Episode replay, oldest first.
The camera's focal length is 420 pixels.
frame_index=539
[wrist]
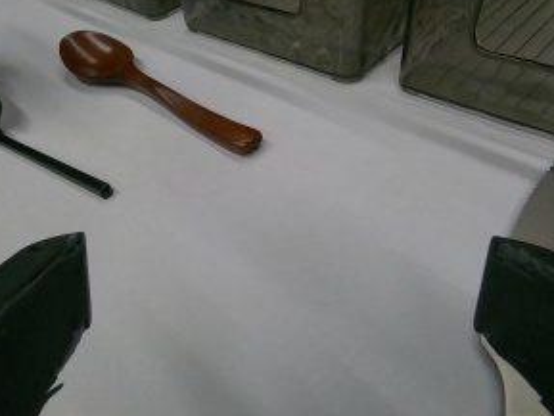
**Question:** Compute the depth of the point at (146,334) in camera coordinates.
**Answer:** 14.4 cm

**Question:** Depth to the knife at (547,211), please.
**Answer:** 16.3 cm

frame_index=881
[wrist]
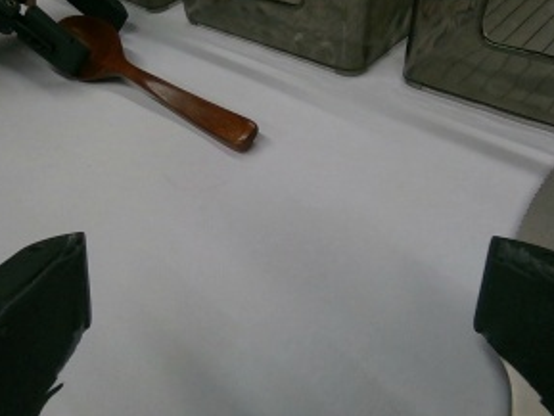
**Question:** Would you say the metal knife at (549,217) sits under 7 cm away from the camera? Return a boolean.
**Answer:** False

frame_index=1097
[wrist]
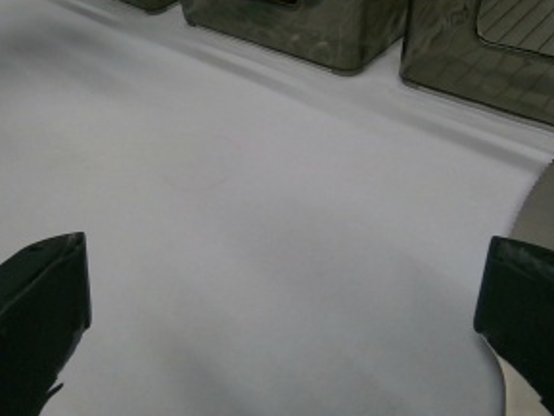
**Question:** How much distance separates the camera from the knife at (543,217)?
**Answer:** 15.8 cm

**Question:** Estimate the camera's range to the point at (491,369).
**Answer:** 12.7 cm

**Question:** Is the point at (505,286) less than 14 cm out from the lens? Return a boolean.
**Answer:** True

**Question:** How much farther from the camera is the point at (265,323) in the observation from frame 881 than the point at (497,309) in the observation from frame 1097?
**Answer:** 5.9 cm

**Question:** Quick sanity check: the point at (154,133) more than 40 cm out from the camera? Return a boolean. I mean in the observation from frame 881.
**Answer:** False

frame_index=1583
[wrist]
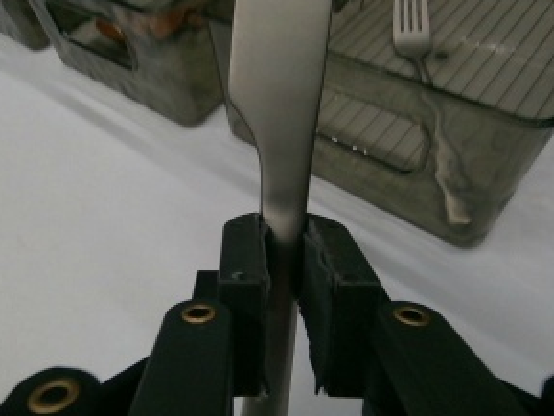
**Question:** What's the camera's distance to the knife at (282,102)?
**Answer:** 8.6 cm

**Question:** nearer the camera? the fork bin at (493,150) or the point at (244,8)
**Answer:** The point at (244,8)

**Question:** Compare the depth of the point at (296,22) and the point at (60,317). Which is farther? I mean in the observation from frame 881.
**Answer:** The point at (296,22)

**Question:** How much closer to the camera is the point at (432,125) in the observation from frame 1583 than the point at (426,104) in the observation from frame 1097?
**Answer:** 5.8 cm

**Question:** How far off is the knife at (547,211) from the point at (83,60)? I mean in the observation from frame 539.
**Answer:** 25.9 cm

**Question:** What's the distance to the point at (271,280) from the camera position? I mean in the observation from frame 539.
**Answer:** 15.5 cm

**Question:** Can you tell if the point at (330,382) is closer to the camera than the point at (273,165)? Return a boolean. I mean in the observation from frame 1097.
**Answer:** True

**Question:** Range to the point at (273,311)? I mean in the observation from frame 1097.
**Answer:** 14.4 cm

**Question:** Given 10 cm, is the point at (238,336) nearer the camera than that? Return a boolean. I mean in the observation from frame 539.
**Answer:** False

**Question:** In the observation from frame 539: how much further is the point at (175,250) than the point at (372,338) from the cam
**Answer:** 3.0 cm

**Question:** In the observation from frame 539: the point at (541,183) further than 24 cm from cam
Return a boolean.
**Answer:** False

